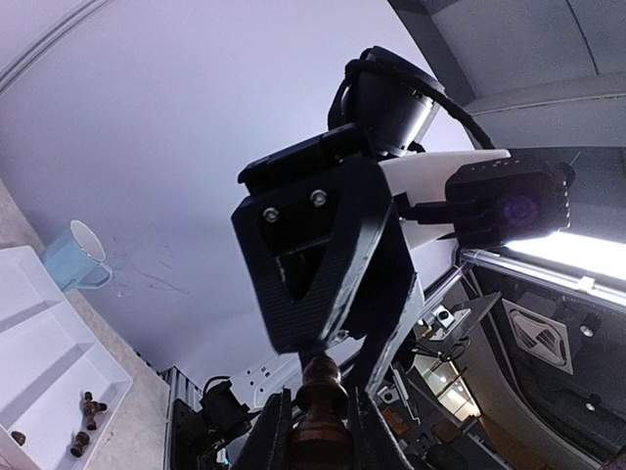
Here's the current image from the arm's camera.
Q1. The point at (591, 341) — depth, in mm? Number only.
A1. 2428

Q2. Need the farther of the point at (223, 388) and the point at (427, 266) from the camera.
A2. point at (427, 266)

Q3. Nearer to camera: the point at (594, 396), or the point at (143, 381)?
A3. point at (143, 381)

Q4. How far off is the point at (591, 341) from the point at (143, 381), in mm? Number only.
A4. 3567

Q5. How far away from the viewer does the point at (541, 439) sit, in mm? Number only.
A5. 3538

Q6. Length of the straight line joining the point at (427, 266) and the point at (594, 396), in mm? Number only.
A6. 3651

